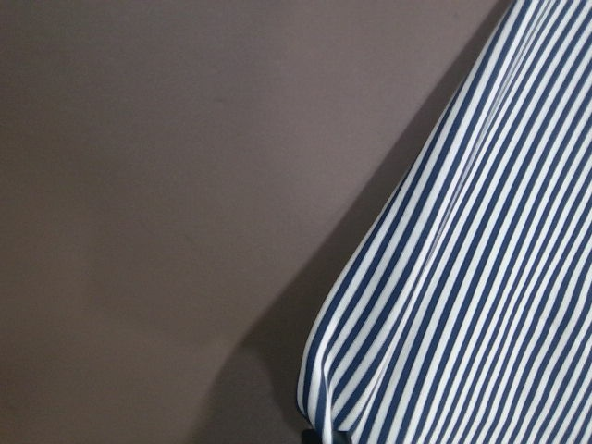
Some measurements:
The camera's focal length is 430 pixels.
Taking depth into account, what's the distance between the spot at 209,314 and the spot at 109,277 (m)?
Answer:
The direct distance between the spot at 209,314 and the spot at 109,277 works out to 0.049 m.
Please give distance of the spot at 182,417 from the spot at 26,306. (Unit: m)
Answer:
The Euclidean distance from the spot at 182,417 to the spot at 26,306 measures 0.087 m.
Distance from the spot at 187,419 to the spot at 515,103 (m)?
Answer:
The distance from the spot at 515,103 to the spot at 187,419 is 0.213 m.
How far is the spot at 109,277 from where the picture was taken (m)?
Answer:
The range from the camera to the spot at 109,277 is 0.196 m.
